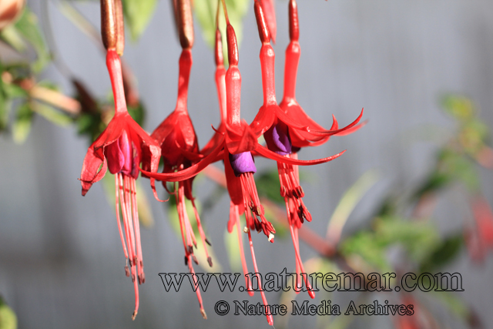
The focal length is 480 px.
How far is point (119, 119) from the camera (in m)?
0.094
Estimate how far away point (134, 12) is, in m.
0.135
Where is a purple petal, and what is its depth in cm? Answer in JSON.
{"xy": [278, 139], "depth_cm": 9.4}
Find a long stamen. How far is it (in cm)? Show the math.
Position in the image: (128, 237)
Edges: (120, 172), (134, 319)
Size in pixels = √((134 − 120)² + (319 − 172)²) = 148 px
True size ≈ 3.0 cm
Distance from the camera = focal length × true size / size in pixels = 480 × 3.0 / 148 = 9.7 cm
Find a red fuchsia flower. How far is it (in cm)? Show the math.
Position in the image: (236, 157)
Edges: (225, 9), (269, 321)
Size in pixels = √((269 − 225)² + (321 − 9)²) = 315 px
True size ≈ 6.1 cm
Distance from the camera = focal length × true size / size in pixels = 480 × 6.1 / 315 = 9.3 cm
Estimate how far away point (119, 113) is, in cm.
9.5
